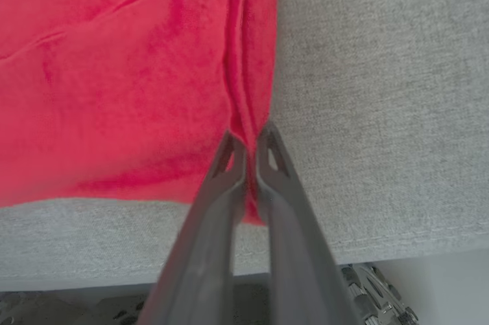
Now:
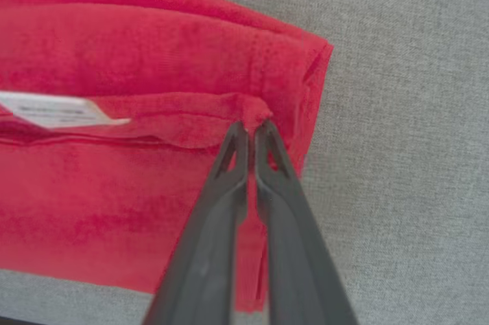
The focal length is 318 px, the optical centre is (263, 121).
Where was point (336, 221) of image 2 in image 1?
[358, 31]
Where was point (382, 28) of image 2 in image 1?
out of view
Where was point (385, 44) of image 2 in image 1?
out of view
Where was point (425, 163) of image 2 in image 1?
out of view
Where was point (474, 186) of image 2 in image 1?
out of view
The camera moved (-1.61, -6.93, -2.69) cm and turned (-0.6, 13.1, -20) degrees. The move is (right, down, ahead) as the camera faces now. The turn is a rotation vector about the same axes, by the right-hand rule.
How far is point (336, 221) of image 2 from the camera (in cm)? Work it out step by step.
Same point in image 1: (358, 31)
Lens distortion: small
Corrected for the turn = (358, 31) rotated by (0.6, -13.1, 20) degrees = (308, 56)
Shift in y = 56 − 221 = -165 px
Pixels from centre = 56 − 121 = -65 px
Depth = (focal length × move down − pixels from centre × move ahead) ÷ shift = (318 × (-6.93) − (-65) × (-2.69)) ÷ (-165) = (-2203.74 − 174.85) ÷ (-165) = -2378.59 ÷ (-165) = 14.4 cm
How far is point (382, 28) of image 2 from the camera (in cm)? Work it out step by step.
Same point in image 1: out of view, so can't triangulate
Estimated depth ≈ 13.7 cm
